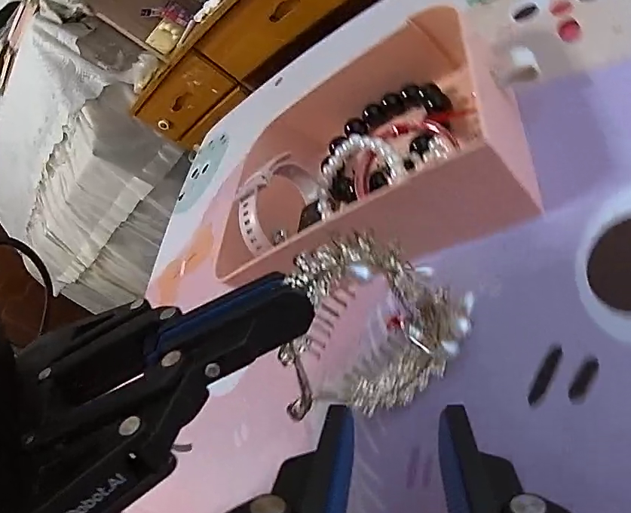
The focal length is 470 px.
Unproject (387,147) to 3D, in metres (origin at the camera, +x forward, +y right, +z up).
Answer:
(0.225, 0.035, 0.055)

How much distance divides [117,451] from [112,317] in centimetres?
9.0

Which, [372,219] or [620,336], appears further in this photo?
[372,219]

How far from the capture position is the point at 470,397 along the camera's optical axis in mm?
160

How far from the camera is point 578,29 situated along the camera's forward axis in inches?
7.97

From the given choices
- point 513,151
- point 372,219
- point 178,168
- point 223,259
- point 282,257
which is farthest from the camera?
point 178,168

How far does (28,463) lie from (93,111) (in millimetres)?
1403

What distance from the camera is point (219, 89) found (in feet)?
3.658

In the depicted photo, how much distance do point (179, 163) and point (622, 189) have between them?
4.685 ft

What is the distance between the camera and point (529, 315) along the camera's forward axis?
15.7 centimetres

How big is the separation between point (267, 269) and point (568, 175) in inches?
5.99

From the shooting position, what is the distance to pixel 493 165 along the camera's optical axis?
0.508 ft

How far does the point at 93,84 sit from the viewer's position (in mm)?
1272

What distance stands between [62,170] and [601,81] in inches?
65.79

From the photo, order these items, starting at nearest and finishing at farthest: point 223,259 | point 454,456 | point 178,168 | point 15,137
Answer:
point 454,456 → point 223,259 → point 178,168 → point 15,137

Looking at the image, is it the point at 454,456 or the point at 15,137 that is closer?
the point at 454,456

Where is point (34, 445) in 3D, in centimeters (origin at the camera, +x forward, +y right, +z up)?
(12.2, -9.6, -5.8)

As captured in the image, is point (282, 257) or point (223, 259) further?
point (223, 259)

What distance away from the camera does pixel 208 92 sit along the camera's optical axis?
3.701 feet

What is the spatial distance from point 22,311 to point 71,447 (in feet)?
11.587

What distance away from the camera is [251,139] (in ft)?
1.554

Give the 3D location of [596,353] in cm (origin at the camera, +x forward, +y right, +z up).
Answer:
(13.0, 9.3, -3.1)

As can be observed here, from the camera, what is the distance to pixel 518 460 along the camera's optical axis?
134mm
